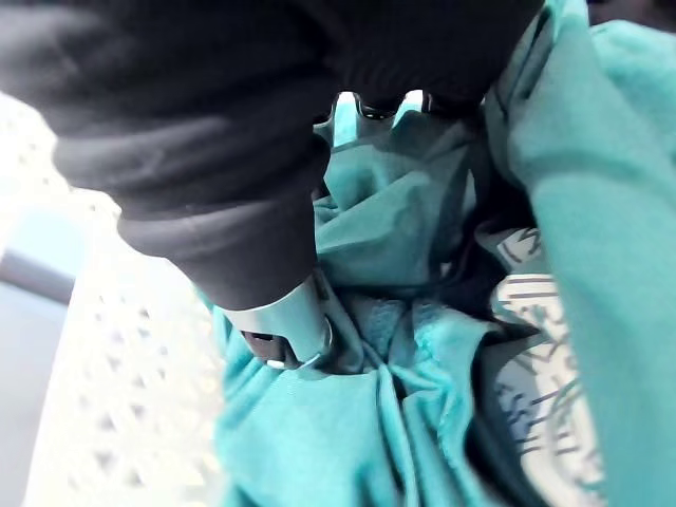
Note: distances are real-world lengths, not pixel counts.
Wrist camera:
The vector from the spot at [326, 401] to the spot at [609, 254] has a length of 79 mm.
As the crow flies, the spot at [428, 404] to the spot at [288, 221] is 62 mm.
The distance from the spot at [620, 252] to the spot at [161, 99] is 97 mm.
The estimated depth of the spot at [428, 404] from the camera is 87 mm.
The spot at [326, 401] sits 90 mm from the camera.
In this image, the depth of the spot at [161, 99] is roughly 45 mm.
